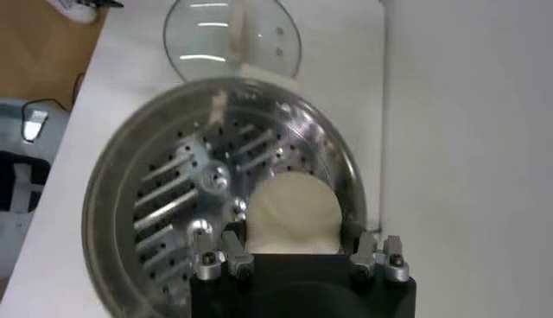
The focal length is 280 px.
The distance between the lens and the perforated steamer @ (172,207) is 353 mm.
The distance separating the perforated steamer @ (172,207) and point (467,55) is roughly 491 mm.
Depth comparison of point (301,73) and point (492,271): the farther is point (301,73).
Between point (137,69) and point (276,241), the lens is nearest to point (276,241).
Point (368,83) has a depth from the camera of 647 mm.
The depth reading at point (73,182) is 466 mm.
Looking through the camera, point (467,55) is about 441 mm away.
